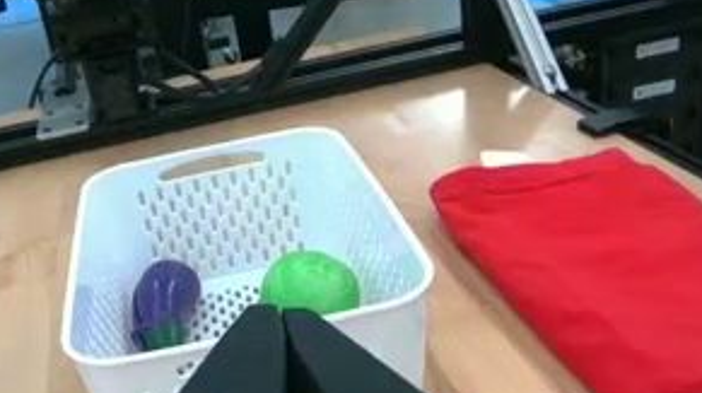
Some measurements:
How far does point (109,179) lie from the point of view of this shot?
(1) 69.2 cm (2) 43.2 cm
2
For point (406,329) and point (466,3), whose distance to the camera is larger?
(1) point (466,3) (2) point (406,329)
1
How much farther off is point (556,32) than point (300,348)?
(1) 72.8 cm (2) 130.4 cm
1
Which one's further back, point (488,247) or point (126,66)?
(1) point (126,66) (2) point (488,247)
1
